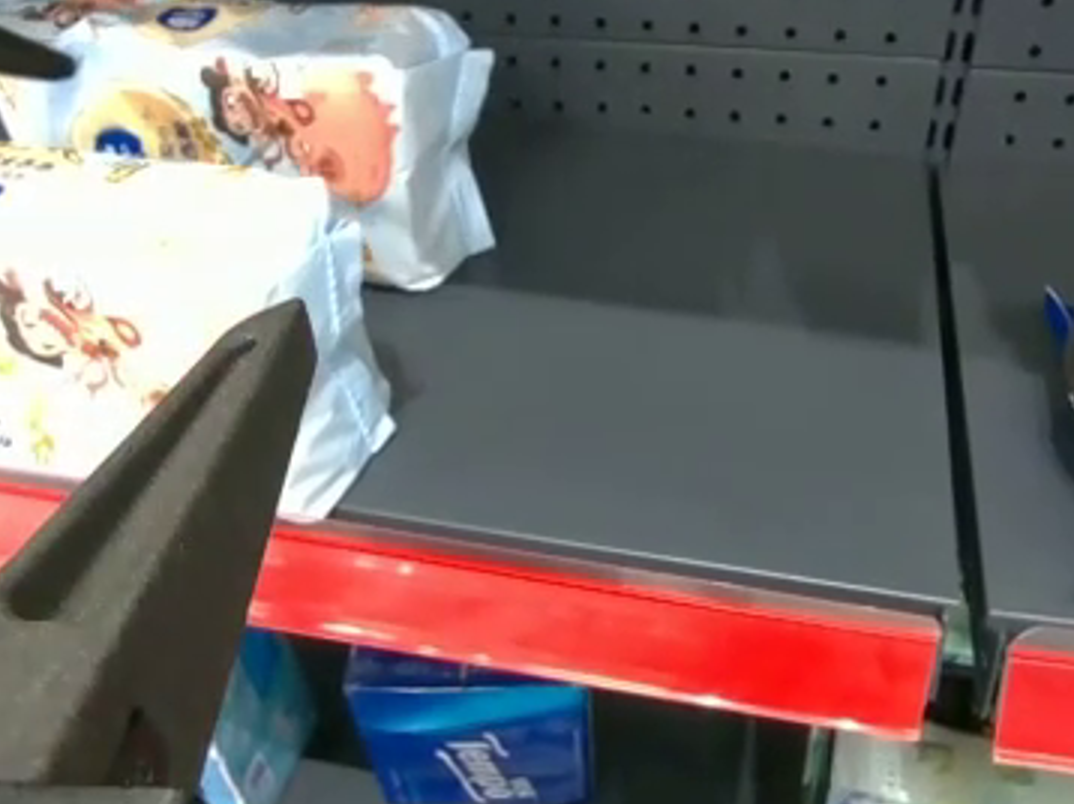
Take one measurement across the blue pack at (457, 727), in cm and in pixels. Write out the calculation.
True span ≈ 13.6 cm
Edge pixels: (358, 727), (586, 727)
Span in pixels = 586 - 358 = 228 px
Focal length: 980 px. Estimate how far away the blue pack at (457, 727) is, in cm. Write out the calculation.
Distance = focal length · true span / span in pixels = 980 · 13.6 / 228 = 58.5 cm
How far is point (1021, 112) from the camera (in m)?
0.496
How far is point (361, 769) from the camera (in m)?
0.684
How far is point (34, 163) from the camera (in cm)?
31.6
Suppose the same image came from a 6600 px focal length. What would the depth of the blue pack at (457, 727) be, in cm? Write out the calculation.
Distance = focal length · true span / span in pixels = 6600 · 13.6 / 228 = 393.7 cm
